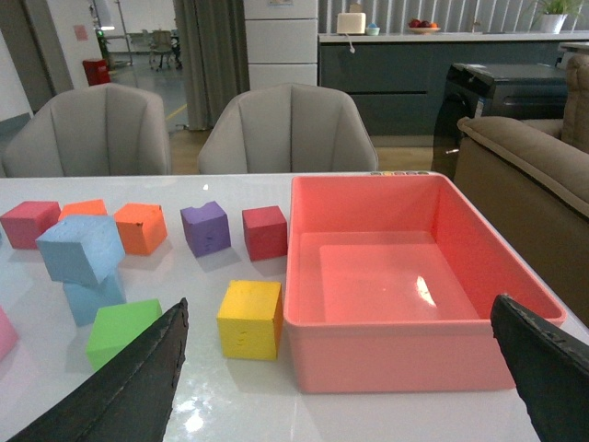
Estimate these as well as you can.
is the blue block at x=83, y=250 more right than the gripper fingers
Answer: No
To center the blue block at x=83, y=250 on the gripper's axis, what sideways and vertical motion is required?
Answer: Left: 236 millimeters, down: 149 millimeters
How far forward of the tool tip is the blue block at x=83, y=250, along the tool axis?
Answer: 247 millimeters
